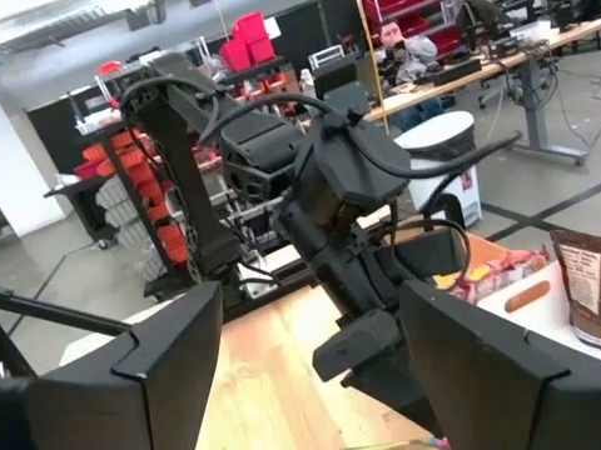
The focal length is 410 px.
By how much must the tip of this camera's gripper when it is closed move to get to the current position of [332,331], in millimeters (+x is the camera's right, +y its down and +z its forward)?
(42, 133, 470)

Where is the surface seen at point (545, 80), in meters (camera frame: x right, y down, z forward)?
(1.559, -0.926, 2.688)

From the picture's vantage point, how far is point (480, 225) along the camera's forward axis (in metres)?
2.368

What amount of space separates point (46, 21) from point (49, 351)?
3.633 m

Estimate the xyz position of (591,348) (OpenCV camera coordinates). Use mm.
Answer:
(288, 123, 419)

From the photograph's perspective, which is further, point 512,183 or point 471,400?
point 512,183

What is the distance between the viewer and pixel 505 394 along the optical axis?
68 millimetres

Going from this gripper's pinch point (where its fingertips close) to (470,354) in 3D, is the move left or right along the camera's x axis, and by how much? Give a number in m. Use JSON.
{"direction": "right", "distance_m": 0.029}

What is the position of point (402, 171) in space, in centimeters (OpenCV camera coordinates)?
(6.5, -3.4, 26.5)

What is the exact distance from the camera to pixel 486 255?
0.551m

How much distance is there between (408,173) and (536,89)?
9.625ft

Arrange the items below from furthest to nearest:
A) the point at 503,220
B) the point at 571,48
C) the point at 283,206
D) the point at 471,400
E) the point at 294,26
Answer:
the point at 294,26, the point at 571,48, the point at 503,220, the point at 283,206, the point at 471,400

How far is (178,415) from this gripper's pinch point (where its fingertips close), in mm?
48

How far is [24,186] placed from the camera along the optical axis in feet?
16.045

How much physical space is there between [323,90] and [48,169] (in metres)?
4.271

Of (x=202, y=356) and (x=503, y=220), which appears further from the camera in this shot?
(x=503, y=220)

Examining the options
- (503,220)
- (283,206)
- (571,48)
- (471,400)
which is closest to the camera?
(471,400)

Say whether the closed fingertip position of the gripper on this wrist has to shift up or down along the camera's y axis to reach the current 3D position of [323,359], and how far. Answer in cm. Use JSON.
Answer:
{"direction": "down", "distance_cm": 6.8}

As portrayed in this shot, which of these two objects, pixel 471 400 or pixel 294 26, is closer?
pixel 471 400

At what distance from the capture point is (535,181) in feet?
8.629

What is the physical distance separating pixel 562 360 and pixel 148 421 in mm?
64

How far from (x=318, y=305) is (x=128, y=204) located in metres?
2.274

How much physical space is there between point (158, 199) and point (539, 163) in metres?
2.549

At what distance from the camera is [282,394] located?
500mm

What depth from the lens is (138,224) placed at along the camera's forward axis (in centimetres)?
264.8

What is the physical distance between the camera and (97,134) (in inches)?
88.98

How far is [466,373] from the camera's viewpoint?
0.078 metres
